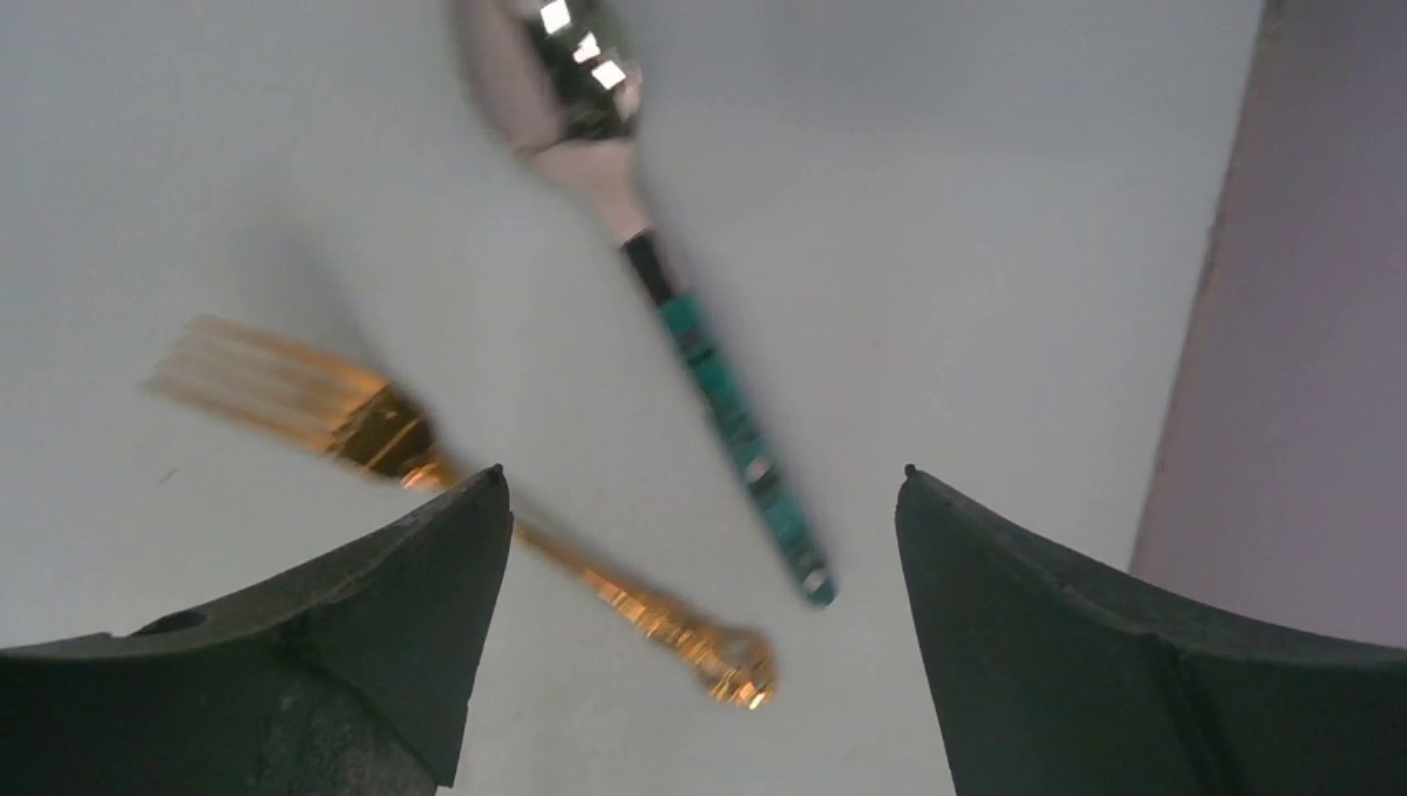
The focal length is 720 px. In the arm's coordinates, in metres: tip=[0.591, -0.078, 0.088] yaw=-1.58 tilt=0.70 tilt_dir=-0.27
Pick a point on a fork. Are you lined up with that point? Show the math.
Fork: at (236, 372)
Spot straight below the gripper: (652, 403)
Offset right in the picture: about -0.111 m
Offset up in the picture: about 0.014 m
Picture right, in the arm's axes = (cos(yaw), sin(yaw)) = (cos(-1.58), sin(-1.58)) = (-0.009, -1.000)
Picture up, in the arm's axes = (-sin(yaw), cos(yaw)) = (1.000, -0.009)
Move = offset right * picture right + offset up * picture up = -0.111 * (-0.009, -1.000) + 0.014 * (1.000, -0.009) = (0.015, 0.111) m
New position = tip + move = (0.591, -0.078) + (0.015, 0.111) = (0.606, 0.033) m
Length of the move = sqrt(0.015^2 + 0.111^2) = 0.112 m
Lined up (within 0.02 m)? 0.112 >= 0.02, so no
